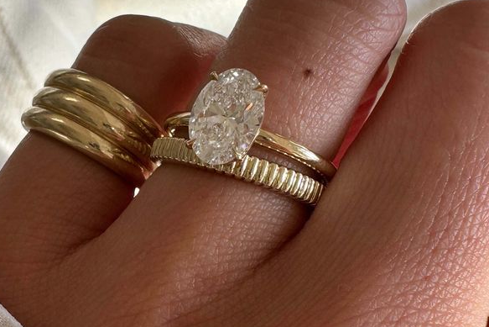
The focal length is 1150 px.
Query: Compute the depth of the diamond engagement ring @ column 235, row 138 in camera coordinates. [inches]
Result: 4.8
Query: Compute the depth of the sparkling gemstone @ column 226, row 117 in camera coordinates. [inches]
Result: 4.8
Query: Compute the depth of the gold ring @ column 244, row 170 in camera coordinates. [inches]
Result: 4.8
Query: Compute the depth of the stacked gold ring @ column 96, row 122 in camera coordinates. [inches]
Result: 5.2
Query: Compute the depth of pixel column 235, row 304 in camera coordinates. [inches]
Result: 4.7
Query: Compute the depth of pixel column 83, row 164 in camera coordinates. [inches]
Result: 5.2
